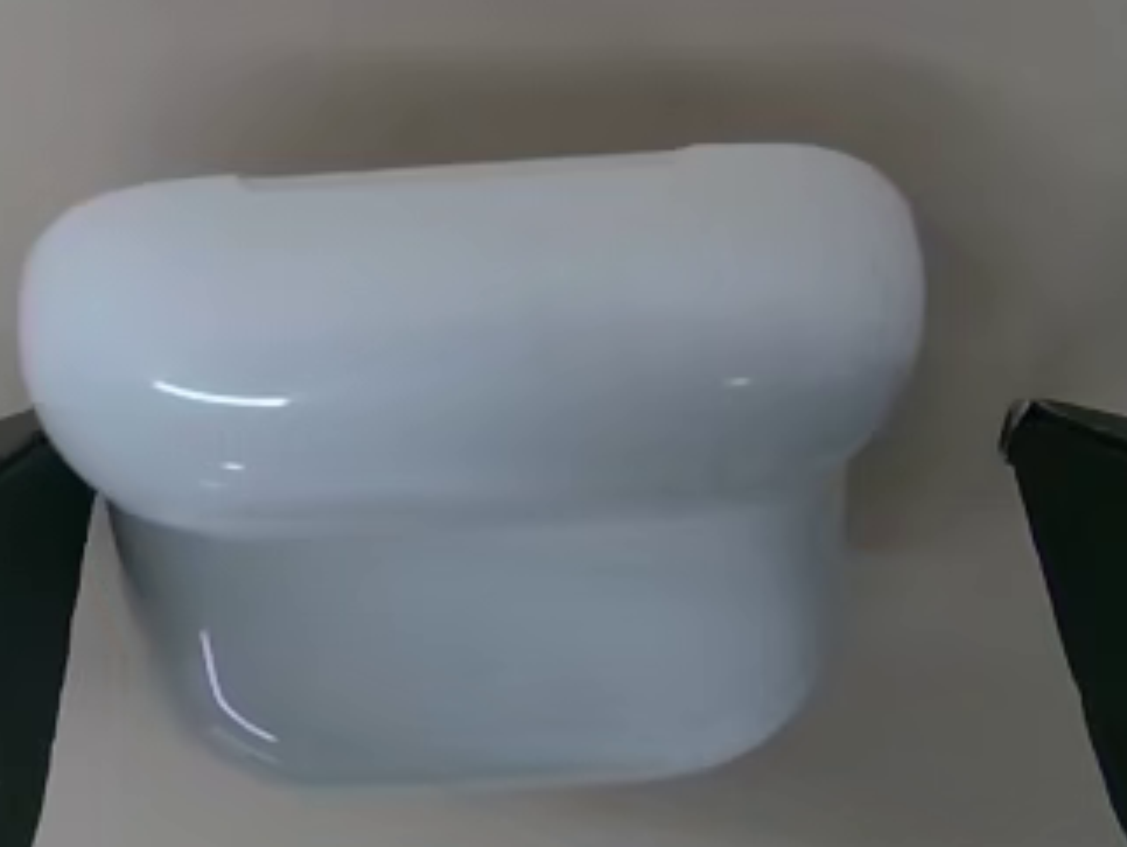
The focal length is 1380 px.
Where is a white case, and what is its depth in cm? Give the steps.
Pixel: (470, 460)
Endpoints: (101, 499), (859, 452)
Size in pixels = √((859 − 101)² + (499 − 452)²) = 759 px
Actual size ≈ 4.4 cm
Distance from the camera = focal length × actual size / size in pixels = 1380 × 4.4 / 759 = 8.0 cm
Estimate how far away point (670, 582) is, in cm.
8.8
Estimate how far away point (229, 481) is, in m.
0.077
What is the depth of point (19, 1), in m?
0.089
